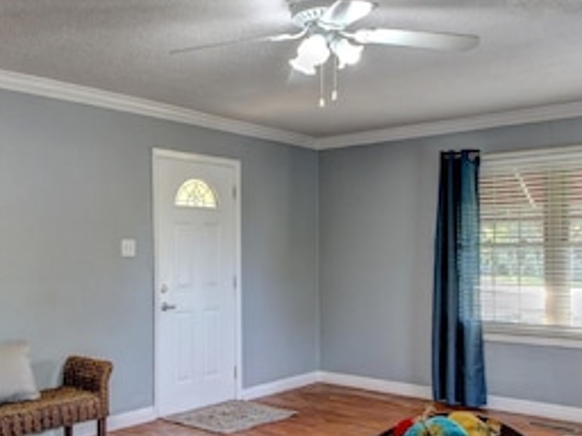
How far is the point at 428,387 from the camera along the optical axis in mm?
6204

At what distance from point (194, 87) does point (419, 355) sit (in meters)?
3.13

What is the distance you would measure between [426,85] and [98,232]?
2370 mm

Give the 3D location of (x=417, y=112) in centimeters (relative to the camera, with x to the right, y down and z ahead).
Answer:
(93, -80, 570)

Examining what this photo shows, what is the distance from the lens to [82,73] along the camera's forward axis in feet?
13.6

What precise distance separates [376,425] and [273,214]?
206cm

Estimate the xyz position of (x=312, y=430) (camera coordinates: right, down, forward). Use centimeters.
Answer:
(13, 153, 503)

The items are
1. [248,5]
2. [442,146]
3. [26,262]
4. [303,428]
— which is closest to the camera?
[248,5]

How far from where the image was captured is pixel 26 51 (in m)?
3.61

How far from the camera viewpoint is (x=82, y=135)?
4.60 m

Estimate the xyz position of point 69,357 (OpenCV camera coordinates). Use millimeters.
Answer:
(-1445, 912, 4333)

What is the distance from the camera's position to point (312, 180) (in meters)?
6.83

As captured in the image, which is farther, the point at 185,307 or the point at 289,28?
the point at 185,307

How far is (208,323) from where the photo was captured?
18.4ft

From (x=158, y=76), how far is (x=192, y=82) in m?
0.27

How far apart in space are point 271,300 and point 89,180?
226cm

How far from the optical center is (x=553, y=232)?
5713 mm

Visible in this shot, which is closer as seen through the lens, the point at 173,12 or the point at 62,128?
the point at 173,12

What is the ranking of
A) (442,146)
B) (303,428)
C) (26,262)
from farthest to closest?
(442,146) → (303,428) → (26,262)

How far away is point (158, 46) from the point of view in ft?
12.0

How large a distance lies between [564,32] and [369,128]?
8.62 ft

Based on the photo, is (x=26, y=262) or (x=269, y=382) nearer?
(x=26, y=262)

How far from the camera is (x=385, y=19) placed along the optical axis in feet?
11.2
